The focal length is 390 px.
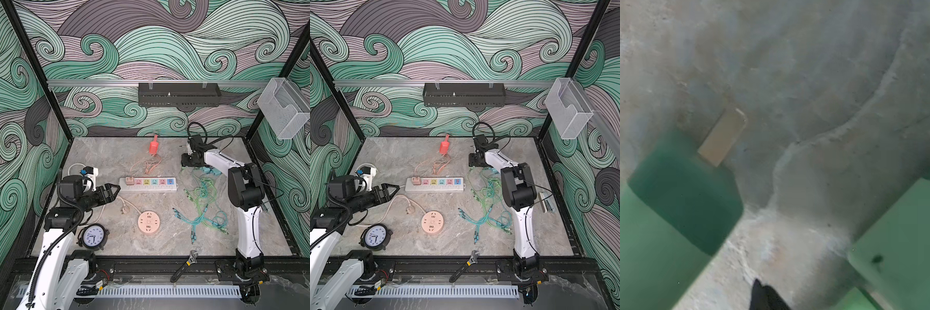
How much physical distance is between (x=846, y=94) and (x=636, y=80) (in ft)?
0.223

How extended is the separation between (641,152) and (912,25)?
0.094 m

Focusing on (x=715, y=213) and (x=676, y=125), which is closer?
(x=715, y=213)

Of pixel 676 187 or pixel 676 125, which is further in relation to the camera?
pixel 676 125

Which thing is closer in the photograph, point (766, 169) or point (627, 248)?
point (627, 248)

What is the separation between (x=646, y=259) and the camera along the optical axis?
94 mm

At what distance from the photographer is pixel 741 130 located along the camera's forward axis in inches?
5.18

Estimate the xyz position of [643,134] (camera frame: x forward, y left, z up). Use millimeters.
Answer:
(128, 43, 6)

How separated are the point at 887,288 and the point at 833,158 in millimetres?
38

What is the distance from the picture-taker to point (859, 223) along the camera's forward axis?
0.475 feet

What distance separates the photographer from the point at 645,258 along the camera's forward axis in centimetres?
9.4

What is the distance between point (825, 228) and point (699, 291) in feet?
0.148

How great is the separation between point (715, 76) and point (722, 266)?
0.193ft

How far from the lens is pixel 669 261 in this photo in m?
0.095

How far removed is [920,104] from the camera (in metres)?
0.144

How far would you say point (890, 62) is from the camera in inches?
5.53

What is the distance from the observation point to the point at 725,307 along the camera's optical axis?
141 millimetres

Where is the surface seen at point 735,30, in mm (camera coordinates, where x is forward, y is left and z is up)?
(130, 12, 38)

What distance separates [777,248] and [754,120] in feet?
0.130

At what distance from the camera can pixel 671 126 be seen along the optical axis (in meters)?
0.130

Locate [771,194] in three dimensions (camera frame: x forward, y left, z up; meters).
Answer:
(0.139, 0.002, -0.012)
